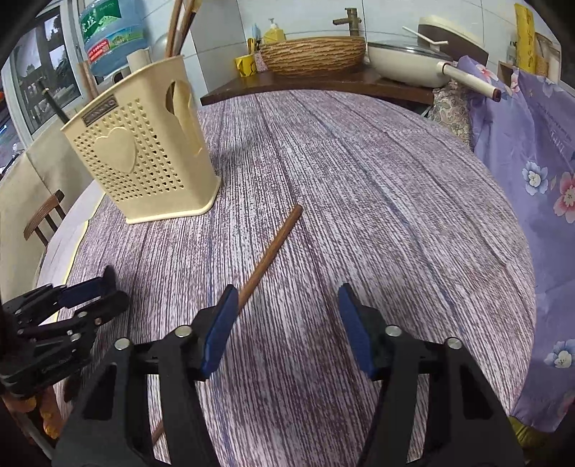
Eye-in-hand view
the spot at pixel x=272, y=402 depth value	10.3 cm
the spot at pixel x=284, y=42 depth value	48.4 cm
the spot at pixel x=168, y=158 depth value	16.5 cm
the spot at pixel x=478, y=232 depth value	15.0 cm
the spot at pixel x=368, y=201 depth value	19.5 cm
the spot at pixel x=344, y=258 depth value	16.1 cm
